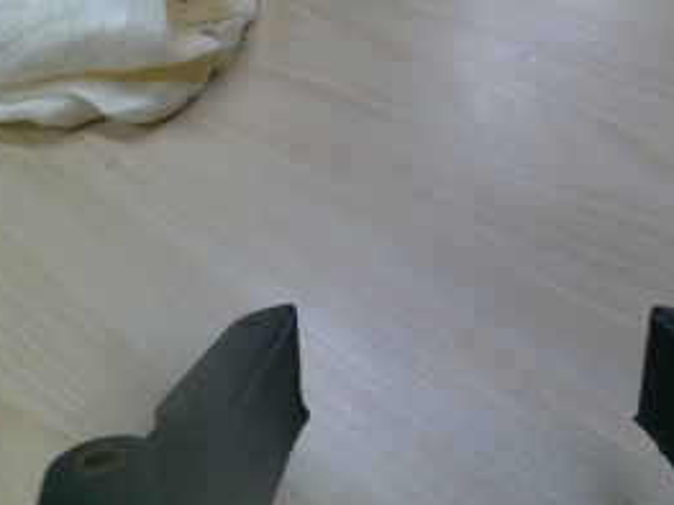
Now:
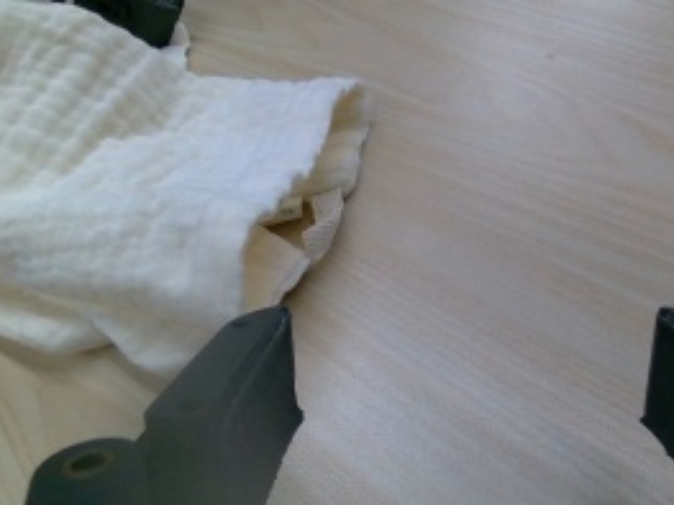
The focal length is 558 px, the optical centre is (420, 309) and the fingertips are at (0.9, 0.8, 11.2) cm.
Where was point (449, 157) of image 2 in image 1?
[416, 164]
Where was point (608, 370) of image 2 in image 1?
[579, 387]
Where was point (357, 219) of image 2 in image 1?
[319, 230]
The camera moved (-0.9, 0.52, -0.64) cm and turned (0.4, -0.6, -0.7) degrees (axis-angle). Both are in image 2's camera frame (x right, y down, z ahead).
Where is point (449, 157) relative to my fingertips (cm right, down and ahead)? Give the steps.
Match in image 1: (416, 164)
Lens distortion: small
Corrected for the turn = (416, 164) rotated by (-0.4, 0.6, 0.7) degrees = (424, 168)
Parallax in x = 424 - 449 = -25 px
Pixels from centre = 424 - 420 = 4 px
Depth = (focal length · move right - pixels from centre · move ahead) / parallax = (558 · (-0.9) - 4 · (-0.64)) / (-25) = (-502.2 - (-2.56)) / (-25) = -499.64 / (-25) = 20.0 cm
Right of the camera = (x - centre x) · depth / focal length = (449 - 420) · 20.0 / 558 = 1.0 cm
Down from the camera = (y - centre y) · depth / focal length = (157 - 309) · 20.0 / 558 = -5.4 cm
Offset = (right, down, depth) - fingertips = (1.0, -5.4, 20.0) - (0.9, 0.8, 11.2) = (0.1, -6.2, 8.8) cm
Between the fingers? no
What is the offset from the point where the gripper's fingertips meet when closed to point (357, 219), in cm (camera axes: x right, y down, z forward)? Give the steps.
Match in image 1: (319, 230)
Lens distortion: small
Corrected for the turn = (319, 230) rotated by (-0.4, 0.6, 0.7) degrees = (326, 233)
Parallax in x = 326 - 357 = -31 px
Pixels from centre = 326 - 420 = -94 px
Depth = (focal length · move right - pixels from centre · move ahead) / parallax = (558 · (-0.9) - (-94) · (-0.64)) / (-31) = (-502.2 - 60.16) / (-31) = -562.36 / (-31) = 18.1 cm
Right of the camera = (x - centre x) · depth / focal length = (357 - 420) · 18.1 / 558 = -2.0 cm
Down from the camera = (y - centre y) · depth / focal length = (219 - 309) · 18.1 / 558 = -2.9 cm
Offset = (right, down, depth) - fingertips = (-2.0, -2.9, 18.1) - (0.9, 0.8, 11.2) = (-2.9, -3.7, 6.9) cm
Between the fingers? no
